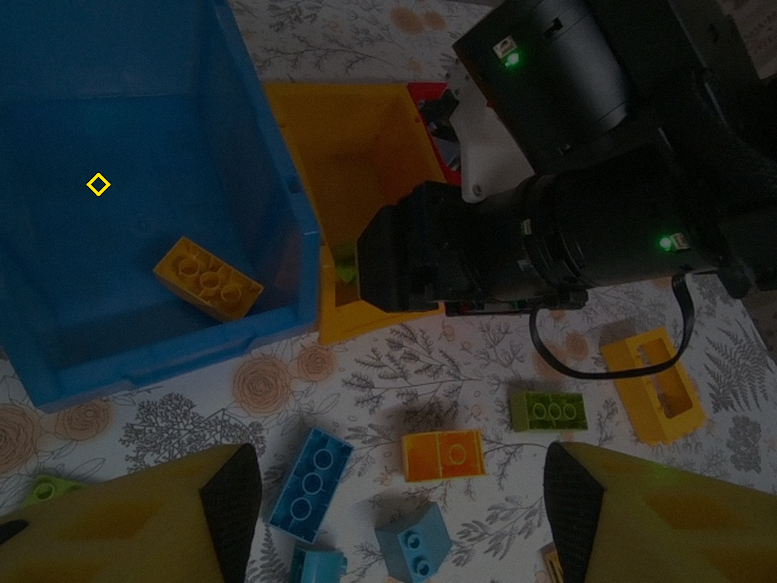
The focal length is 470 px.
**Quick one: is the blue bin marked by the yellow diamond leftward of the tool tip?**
Yes.

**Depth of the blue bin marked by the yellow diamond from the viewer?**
328mm.

